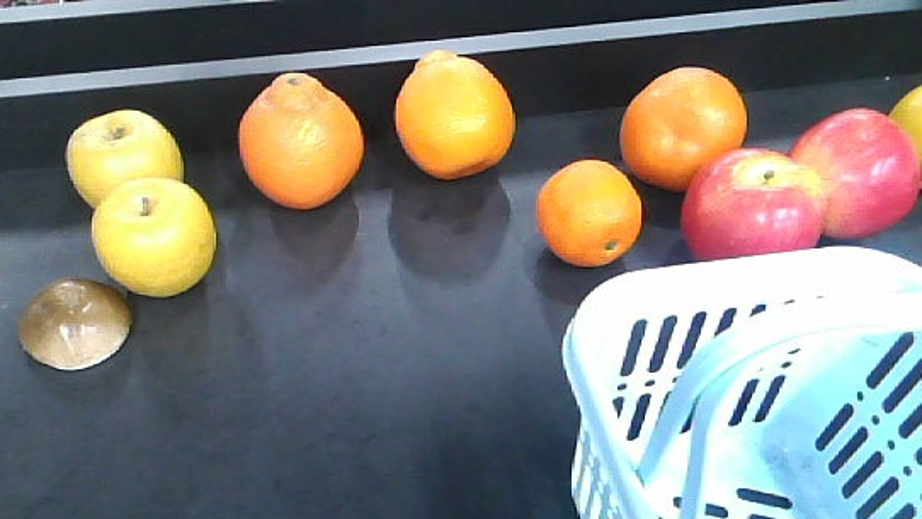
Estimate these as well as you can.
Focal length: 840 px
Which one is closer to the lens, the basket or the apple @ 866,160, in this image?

That's the basket.

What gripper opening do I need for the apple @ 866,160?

Somewhere near 2.7 in.

